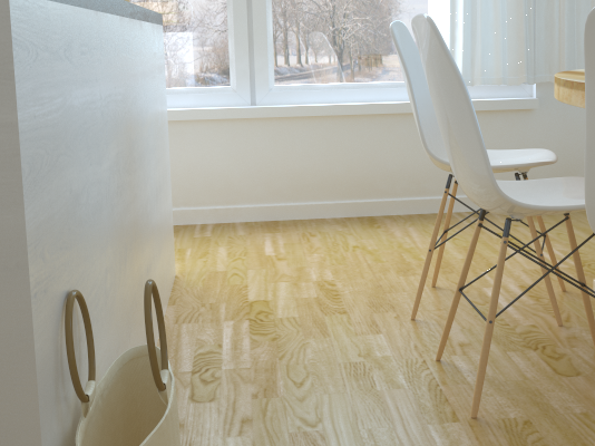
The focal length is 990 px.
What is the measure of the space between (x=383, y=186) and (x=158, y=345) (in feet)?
6.93

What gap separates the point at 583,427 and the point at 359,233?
2.28 meters

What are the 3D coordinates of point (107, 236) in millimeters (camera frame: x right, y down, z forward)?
(-364, 26, 1941)

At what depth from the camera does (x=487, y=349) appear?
7.25 feet

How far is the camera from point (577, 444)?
2.04m

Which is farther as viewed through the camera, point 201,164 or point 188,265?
point 201,164

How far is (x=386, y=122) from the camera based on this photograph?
4679 mm

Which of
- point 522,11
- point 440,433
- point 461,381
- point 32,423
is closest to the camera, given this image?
point 32,423

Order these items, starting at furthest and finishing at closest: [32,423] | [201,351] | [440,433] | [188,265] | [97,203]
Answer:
1. [188,265]
2. [201,351]
3. [440,433]
4. [97,203]
5. [32,423]

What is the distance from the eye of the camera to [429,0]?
15.3 feet

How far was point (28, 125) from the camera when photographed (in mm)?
1266

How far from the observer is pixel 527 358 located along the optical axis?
8.49 ft

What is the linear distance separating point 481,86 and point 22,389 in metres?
3.78

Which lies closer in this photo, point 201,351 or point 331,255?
point 201,351

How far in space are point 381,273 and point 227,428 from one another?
1.47 m

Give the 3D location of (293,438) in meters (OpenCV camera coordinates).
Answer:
(-0.01, 0.46, 2.15)

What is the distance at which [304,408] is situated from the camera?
2317 millimetres

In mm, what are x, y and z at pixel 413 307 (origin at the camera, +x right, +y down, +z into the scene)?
(354, 255, 2986)

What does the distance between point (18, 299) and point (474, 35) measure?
365cm

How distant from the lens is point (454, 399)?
7.62 feet

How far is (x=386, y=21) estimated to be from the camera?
4.68m

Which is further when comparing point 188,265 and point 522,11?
point 522,11

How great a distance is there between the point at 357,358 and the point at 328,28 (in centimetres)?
240
